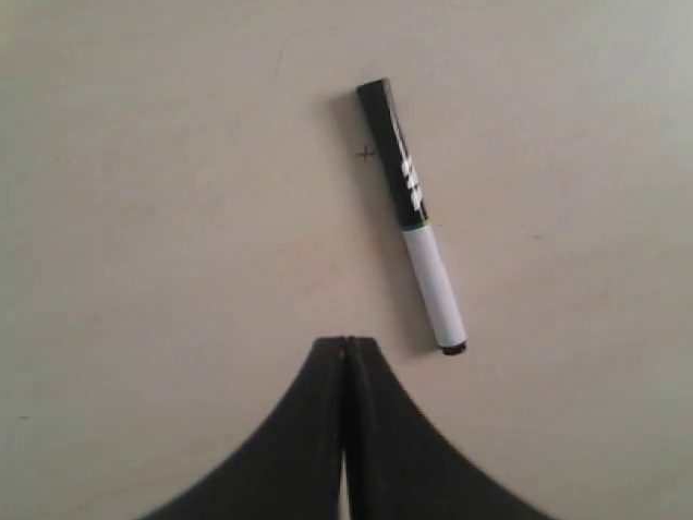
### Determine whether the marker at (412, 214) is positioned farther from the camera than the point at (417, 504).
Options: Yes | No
Yes

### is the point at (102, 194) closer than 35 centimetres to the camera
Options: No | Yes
Yes

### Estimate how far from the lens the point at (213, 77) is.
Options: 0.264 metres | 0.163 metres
0.264 metres

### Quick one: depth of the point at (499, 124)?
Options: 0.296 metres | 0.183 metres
0.296 metres

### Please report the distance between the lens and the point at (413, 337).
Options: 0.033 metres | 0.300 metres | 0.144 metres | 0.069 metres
0.300 metres

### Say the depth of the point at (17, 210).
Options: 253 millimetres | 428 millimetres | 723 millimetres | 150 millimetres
253 millimetres

